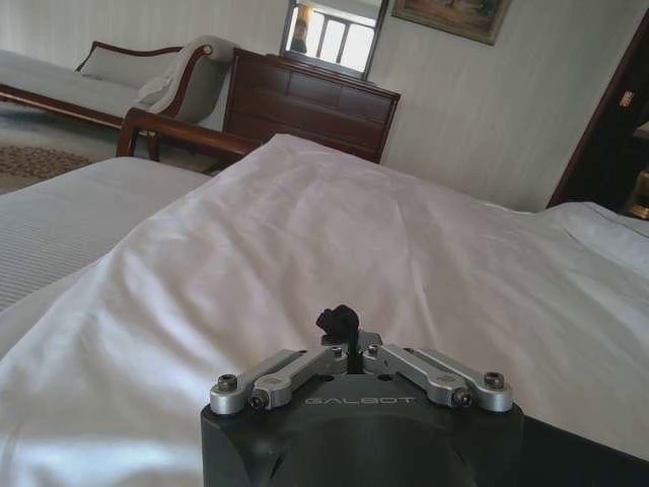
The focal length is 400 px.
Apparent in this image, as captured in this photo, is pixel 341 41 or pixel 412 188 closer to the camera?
pixel 412 188

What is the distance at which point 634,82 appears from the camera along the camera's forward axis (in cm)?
289.9

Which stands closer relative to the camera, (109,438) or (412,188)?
(109,438)

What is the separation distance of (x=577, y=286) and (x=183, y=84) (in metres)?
2.467

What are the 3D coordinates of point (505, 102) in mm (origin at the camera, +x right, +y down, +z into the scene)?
(1418, -1156, 3145)

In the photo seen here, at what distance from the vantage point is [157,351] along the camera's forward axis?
329mm

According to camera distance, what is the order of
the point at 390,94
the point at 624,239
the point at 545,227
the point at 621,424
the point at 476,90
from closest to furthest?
the point at 621,424, the point at 624,239, the point at 545,227, the point at 390,94, the point at 476,90

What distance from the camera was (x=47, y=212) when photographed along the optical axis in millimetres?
859

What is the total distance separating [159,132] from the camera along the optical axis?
139.6cm

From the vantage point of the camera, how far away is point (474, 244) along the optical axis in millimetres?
837

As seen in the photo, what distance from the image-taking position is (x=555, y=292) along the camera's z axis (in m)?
0.708

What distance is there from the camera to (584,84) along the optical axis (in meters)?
3.069

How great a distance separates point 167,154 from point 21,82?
0.952 m

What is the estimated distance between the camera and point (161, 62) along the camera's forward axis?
2991mm

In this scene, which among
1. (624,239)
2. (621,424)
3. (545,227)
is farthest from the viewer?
(545,227)

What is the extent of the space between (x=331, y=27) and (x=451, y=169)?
4.821 ft

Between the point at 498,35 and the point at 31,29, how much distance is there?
356.7cm

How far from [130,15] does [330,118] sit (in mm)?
1753

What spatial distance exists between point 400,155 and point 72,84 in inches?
95.56

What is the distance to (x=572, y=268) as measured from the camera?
0.870 metres

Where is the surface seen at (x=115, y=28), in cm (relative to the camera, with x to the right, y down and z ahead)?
(-162.2, -169.4, 305.0)

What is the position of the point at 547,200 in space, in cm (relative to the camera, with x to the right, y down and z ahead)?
(189.5, -41.9, 341.4)

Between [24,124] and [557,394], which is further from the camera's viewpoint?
[24,124]
